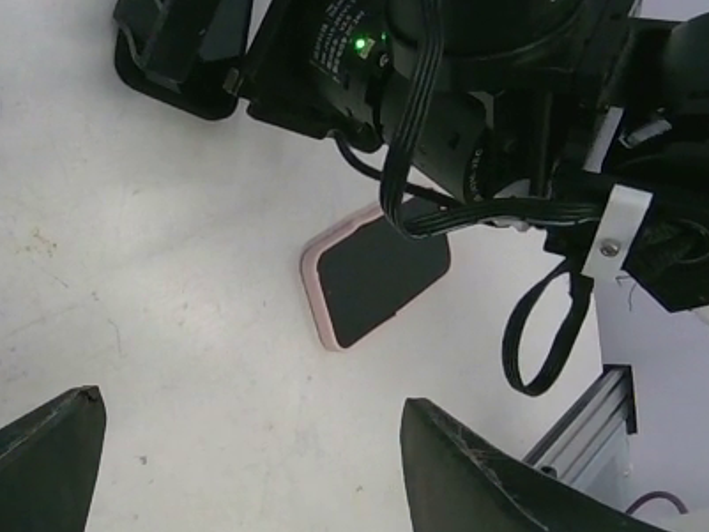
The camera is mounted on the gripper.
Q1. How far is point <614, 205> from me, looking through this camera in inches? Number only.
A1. 8.4

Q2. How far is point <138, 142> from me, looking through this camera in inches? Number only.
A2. 14.1

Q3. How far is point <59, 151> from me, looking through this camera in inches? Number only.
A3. 12.8

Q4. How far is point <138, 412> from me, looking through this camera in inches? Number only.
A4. 14.0

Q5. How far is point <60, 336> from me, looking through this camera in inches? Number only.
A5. 12.7

